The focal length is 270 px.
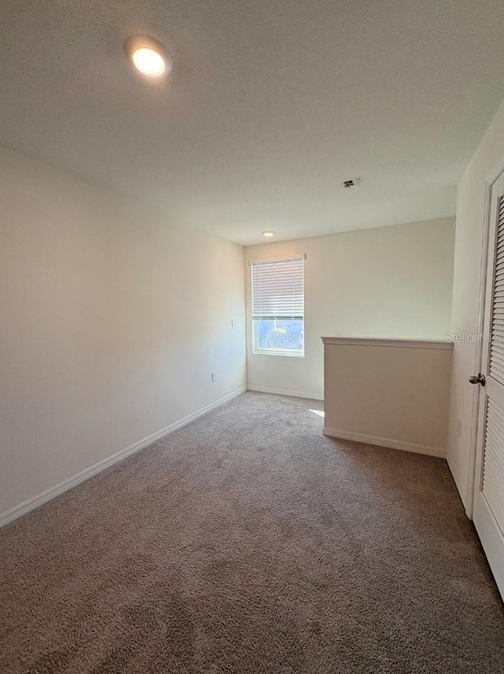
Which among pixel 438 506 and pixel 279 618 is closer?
pixel 279 618

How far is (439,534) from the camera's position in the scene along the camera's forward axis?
5.44 ft

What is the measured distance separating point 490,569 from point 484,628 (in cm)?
34

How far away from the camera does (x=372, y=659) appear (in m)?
1.08

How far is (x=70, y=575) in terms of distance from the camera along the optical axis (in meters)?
1.47

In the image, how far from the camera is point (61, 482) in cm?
214

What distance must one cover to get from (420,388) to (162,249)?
9.74 ft

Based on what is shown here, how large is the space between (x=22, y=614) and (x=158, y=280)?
2.55 meters

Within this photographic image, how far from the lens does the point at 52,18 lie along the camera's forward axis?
103 centimetres

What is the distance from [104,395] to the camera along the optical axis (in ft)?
8.06

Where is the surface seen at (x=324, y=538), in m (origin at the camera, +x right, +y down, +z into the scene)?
(0.44, 1.22, 1.66)

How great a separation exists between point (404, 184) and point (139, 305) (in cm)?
271

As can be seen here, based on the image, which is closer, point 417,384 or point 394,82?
point 394,82

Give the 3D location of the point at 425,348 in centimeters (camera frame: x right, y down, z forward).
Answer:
(159, 10, 251)

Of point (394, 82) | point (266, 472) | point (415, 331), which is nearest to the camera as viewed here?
point (394, 82)

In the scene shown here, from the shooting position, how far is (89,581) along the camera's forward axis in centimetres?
143

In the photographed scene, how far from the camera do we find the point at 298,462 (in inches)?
98.0

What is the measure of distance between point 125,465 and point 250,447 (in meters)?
1.17

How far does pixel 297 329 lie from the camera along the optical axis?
4371mm

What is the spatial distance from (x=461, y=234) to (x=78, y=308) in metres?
3.24

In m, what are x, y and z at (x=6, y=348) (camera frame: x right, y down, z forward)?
(-1.65, 0.08, 1.84)

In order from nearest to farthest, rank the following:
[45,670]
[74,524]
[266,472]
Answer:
1. [45,670]
2. [74,524]
3. [266,472]
